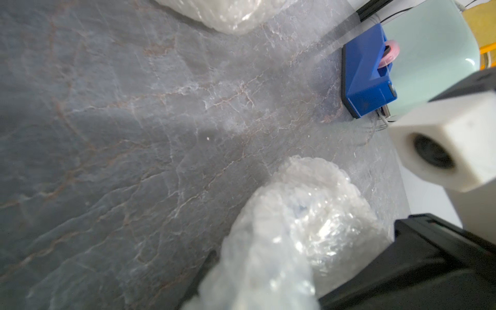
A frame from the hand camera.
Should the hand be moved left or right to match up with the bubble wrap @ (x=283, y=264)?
right
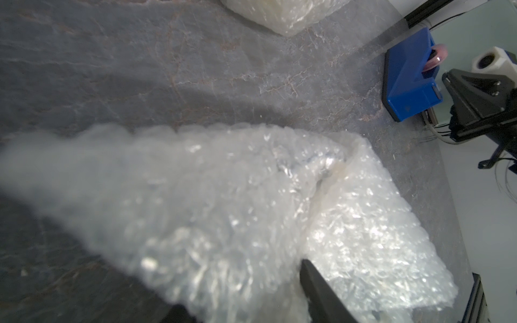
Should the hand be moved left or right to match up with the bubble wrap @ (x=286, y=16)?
right
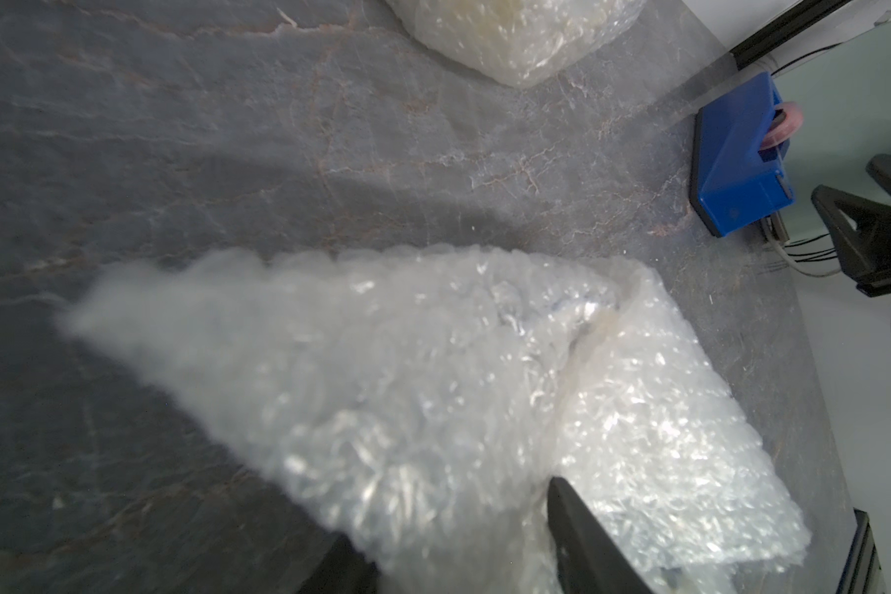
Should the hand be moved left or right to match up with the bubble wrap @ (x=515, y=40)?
right
